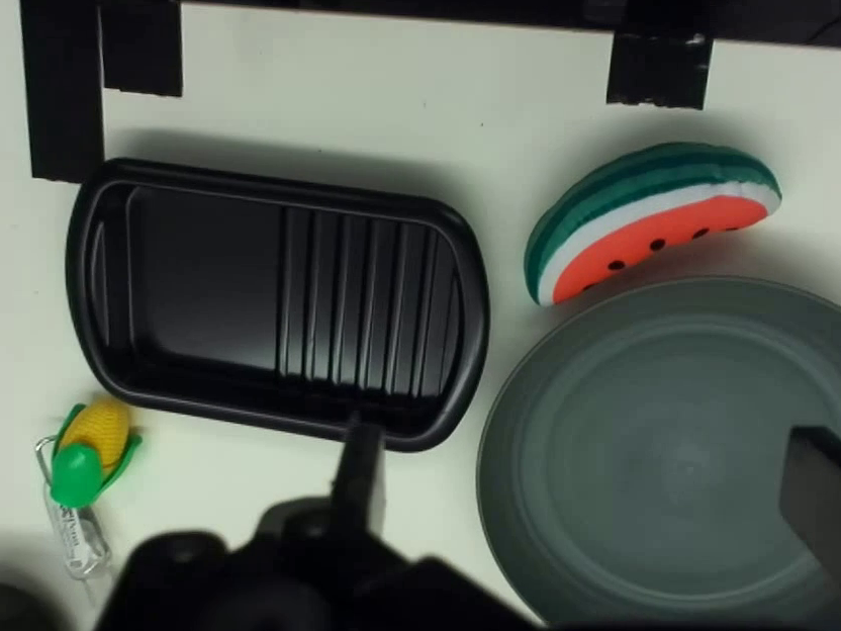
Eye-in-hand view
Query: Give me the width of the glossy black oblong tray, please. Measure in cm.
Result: about 15.2 centimetres
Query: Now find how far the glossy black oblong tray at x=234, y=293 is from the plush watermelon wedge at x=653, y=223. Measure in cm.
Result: about 25.4 centimetres
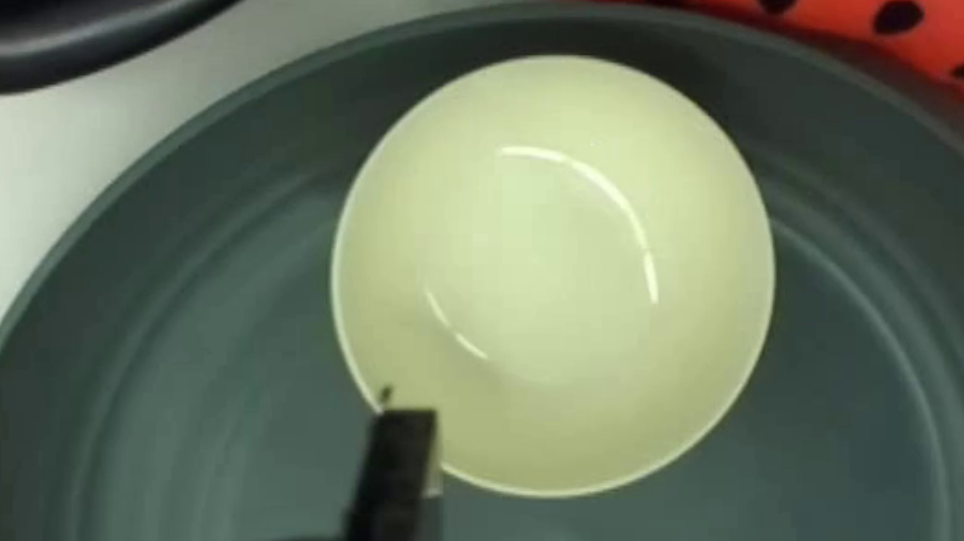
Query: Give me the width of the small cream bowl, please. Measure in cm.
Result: about 8.5 centimetres
